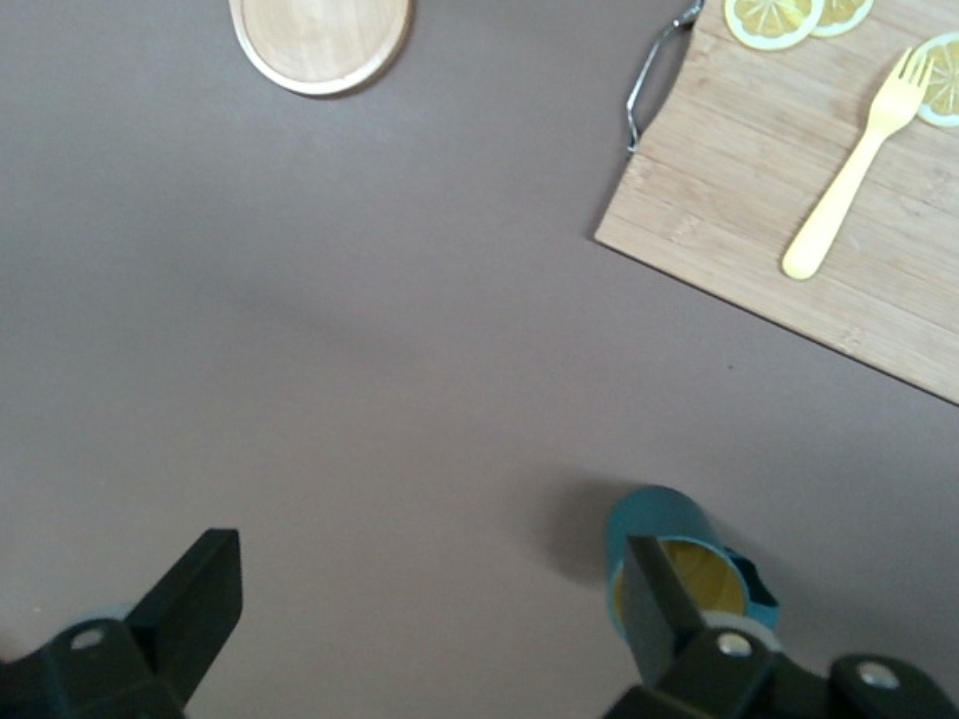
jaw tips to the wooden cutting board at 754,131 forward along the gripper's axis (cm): 28.3
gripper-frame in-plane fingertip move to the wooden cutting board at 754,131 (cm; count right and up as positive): (19.7, 16.5)
